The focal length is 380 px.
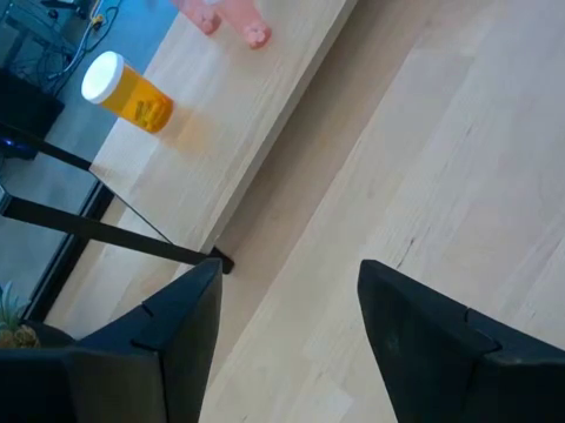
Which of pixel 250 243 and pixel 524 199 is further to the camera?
pixel 250 243

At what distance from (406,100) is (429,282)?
13.2cm

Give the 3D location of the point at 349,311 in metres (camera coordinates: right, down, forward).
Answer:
(0.044, 0.067, 0.257)

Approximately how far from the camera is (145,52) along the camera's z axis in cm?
208.4

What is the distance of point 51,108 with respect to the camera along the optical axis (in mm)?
2524

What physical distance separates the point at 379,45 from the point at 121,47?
2352 mm

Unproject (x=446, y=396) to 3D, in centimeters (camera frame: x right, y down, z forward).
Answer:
(2.8, 3.2, 6.7)

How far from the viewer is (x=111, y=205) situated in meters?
0.428

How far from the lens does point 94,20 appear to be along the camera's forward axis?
257.4cm

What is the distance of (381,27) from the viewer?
0.313m

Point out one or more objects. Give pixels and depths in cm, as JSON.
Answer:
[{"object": "orange bottle", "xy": [130, 94], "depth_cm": 31.6}]

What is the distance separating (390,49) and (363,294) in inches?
10.09

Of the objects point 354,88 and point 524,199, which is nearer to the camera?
point 524,199

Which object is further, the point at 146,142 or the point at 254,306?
the point at 146,142

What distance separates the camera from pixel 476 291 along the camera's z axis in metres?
0.224

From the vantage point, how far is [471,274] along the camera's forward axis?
0.229 metres

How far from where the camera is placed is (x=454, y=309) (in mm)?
75

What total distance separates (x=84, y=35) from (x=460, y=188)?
119.23 inches
